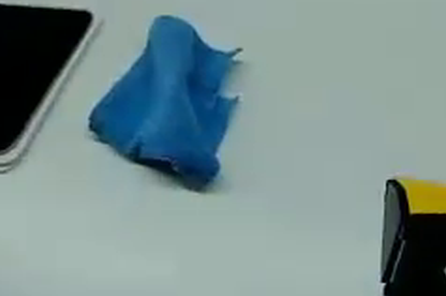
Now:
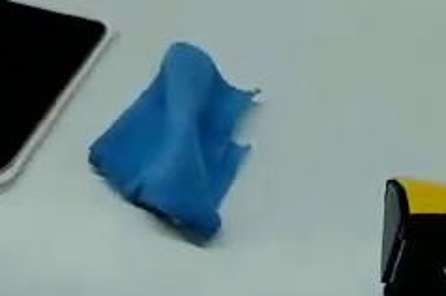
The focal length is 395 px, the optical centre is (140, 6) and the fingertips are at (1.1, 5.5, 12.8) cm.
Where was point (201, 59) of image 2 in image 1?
[183, 28]
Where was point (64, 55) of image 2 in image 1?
[56, 45]
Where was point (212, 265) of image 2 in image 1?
[214, 210]
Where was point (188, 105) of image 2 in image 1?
[175, 69]
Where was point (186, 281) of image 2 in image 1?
[189, 229]
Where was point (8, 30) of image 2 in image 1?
[1, 30]
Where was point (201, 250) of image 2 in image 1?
[202, 195]
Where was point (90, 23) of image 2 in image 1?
[78, 13]
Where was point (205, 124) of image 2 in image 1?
[193, 83]
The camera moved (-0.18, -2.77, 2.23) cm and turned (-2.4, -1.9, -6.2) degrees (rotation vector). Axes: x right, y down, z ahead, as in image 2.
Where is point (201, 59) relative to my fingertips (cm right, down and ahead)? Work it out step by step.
Match in image 1: (183, 28)
Lens distortion: small
With the camera's turn undone = (183, 28) rotated by (2.4, 1.9, 6.2) degrees = (194, 17)
Disparity in y = 17 − 59 = -42 px
Pixels from centre = 17 − 6 = 11 px
Depth = (focal length × move down − pixels from centre × move ahead) ÷ disparity = (395 × (-2.77) − 11 × 2.23) ÷ (-42) = (-1094.15 − 24.53) ÷ (-42) = -1118.68 ÷ (-42) = 26.6 cm
Right of the camera = (x − centre x) × depth ÷ focal length = (201 − 140) × 26.6 ÷ 395 = 4.1 cm
Down from the camera = (y − centre y) × depth ÷ focal length = (59 − 6) × 26.6 ÷ 395 = 3.6 cm
From the fingertips = (right, down, depth) − fingertips = (4.1, 3.6, 26.6) − (1.1, 5.5, 12.8) = (3.0, -1.9, 13.8) cm
Between the fingers? no
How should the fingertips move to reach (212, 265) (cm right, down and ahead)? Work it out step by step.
Match in image 1: (214, 210)
Lens distortion: too large to triangulate
Estimated depth ≈ 16.9 cm
Right of the camera ≈ 3.7 cm
Down from the camera ≈ 13.3 cm
From the fingertips = (right, down, depth) − fingertips = (3.7, 13.3, 16.9) − (1.1, 5.5, 12.8) = (2.6, 7.8, 4.1) cm
Between the fingers? no
